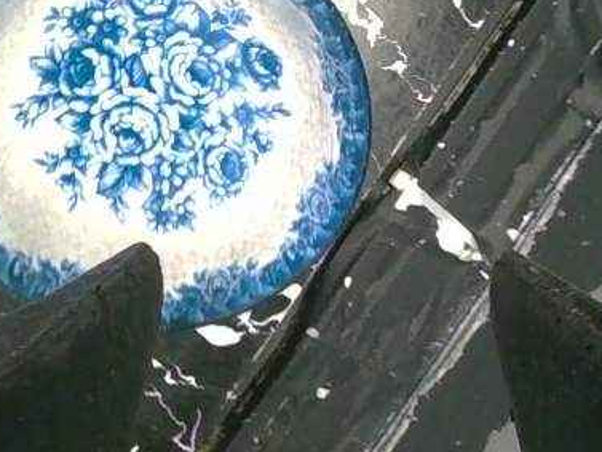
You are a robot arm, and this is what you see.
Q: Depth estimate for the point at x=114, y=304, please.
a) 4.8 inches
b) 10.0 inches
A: a
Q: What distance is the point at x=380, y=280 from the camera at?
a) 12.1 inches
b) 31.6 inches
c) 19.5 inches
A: a
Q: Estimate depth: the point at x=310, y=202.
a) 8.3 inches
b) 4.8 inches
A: a
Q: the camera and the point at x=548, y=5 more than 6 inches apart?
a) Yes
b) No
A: a
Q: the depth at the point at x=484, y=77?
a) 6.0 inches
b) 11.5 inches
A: b
